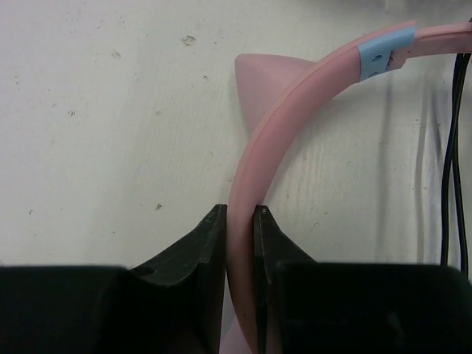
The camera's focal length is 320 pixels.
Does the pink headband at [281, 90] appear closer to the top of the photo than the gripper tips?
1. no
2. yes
2.

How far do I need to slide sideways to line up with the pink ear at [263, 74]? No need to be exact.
right 0.01m

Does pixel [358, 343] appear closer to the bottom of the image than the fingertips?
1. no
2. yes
2.

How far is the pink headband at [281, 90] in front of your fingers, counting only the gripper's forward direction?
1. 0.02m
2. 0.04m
2.

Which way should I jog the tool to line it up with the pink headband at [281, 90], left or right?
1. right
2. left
1.

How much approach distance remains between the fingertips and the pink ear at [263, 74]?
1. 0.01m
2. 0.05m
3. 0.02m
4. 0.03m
2.

